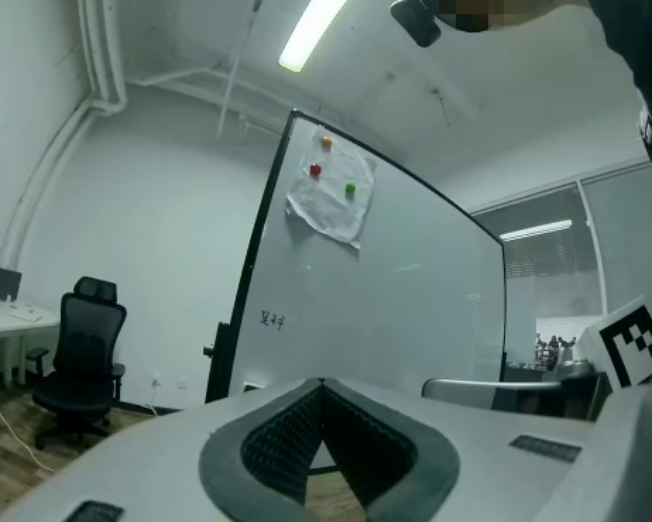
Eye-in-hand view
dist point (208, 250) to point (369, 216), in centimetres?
I get 185.2 centimetres.
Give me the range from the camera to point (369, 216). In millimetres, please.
About 561 millimetres.
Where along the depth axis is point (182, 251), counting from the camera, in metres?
1.790 metres or so.
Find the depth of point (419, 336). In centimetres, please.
Depth: 56.6 centimetres.
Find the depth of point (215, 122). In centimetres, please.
The depth is 218.7 centimetres.
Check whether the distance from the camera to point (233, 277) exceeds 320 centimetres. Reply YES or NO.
NO
